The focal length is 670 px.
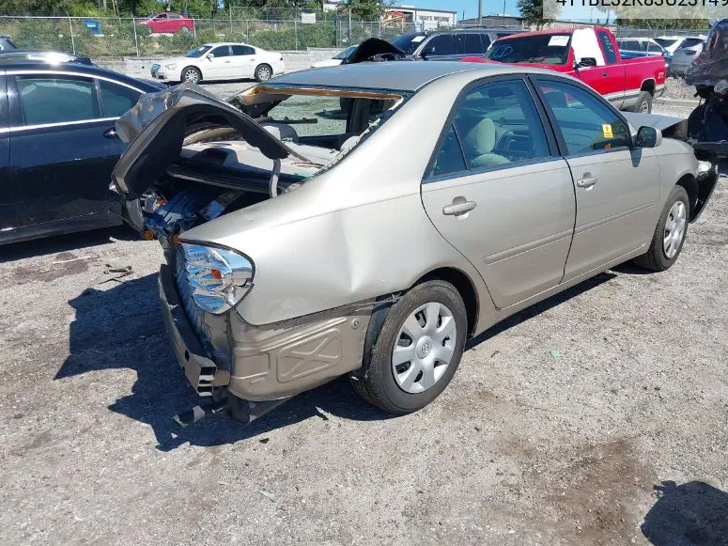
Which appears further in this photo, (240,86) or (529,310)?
(240,86)

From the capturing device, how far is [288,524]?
2.79 meters

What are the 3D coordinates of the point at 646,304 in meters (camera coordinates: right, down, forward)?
(2.05, 0.23, 4.86)

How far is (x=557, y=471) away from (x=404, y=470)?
705 millimetres

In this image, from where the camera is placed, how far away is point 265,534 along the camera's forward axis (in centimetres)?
275

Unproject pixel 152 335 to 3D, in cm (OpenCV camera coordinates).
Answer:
(-139, 42, 443)

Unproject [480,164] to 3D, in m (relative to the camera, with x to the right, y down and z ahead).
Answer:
(0.62, -0.58, 3.59)

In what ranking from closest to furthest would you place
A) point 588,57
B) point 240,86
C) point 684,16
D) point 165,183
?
1. point 165,183
2. point 588,57
3. point 240,86
4. point 684,16

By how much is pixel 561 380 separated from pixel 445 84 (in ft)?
5.88

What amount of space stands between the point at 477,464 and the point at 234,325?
4.32 feet

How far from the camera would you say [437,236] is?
3273 millimetres

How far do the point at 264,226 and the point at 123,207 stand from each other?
186 cm

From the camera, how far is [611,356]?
4128mm

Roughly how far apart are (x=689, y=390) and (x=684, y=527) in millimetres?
1175

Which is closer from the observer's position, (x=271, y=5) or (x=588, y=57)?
(x=588, y=57)

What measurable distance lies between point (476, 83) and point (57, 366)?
2993 mm

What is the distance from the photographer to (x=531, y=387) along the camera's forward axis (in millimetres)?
3791

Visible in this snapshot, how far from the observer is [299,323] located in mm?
2885

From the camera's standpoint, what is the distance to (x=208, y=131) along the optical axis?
13.0 ft

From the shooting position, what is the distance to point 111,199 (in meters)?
5.86

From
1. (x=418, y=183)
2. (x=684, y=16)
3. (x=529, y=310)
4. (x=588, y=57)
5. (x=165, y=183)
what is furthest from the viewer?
(x=684, y=16)

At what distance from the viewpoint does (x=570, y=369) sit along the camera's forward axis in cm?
398

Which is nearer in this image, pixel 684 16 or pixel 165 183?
pixel 165 183
